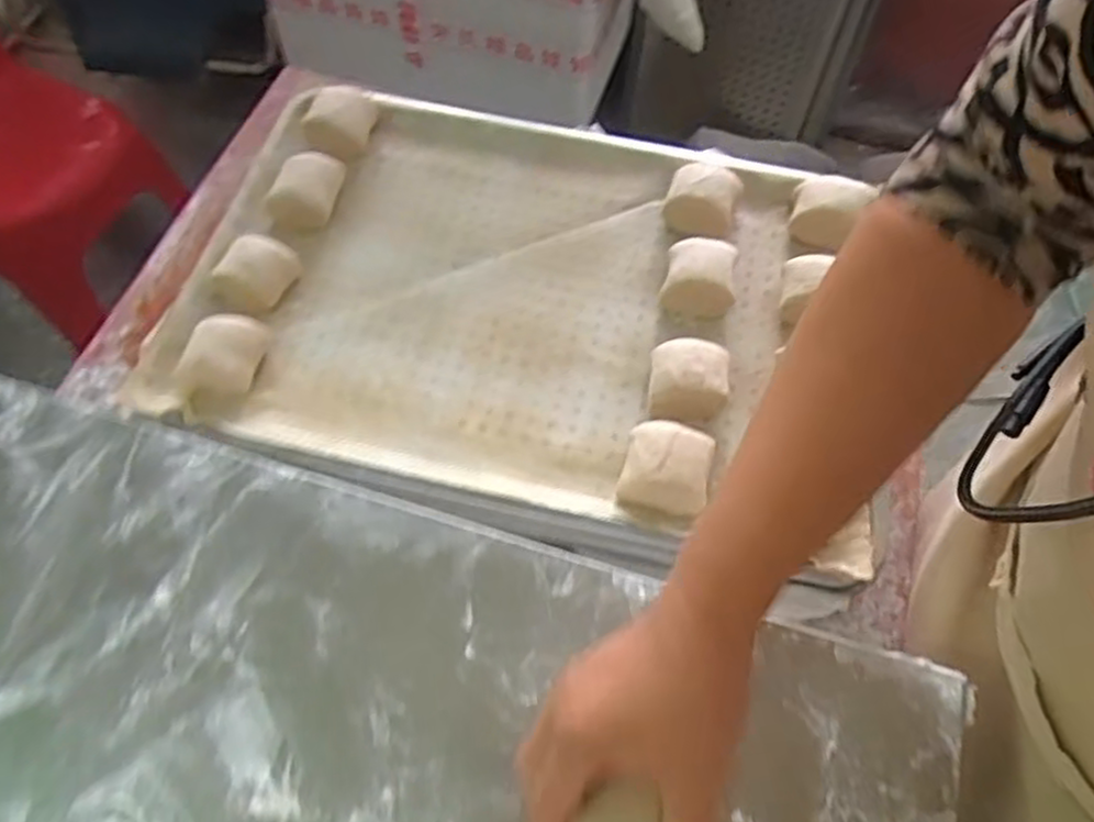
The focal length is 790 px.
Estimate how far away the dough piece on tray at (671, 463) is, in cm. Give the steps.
Endpoints: (678, 422), (658, 513)
Actual size ≈ 6.9 cm
Size in pixels = √((678 − 658)² + (513 − 422)²) = 93 px
Depth = focal length × actual size ÷ size in pixels = 790 × 6.9 ÷ 93 = 58.6 cm
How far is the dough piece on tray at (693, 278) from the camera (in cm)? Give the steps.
Endpoints: (698, 237), (698, 318)
Actual size ≈ 7.0 cm
Size in pixels = 318 − 237 = 81 px
Depth = focal length × actual size ÷ size in pixels = 790 × 7.0 ÷ 81 = 68.3 cm
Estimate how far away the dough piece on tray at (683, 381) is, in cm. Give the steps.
Endpoints: (688, 337), (688, 424)
Actual size ≈ 6.9 cm
Size in pixels = 424 − 337 = 87 px
Depth = focal length × actual size ÷ size in pixels = 790 × 6.9 ÷ 87 = 62.7 cm
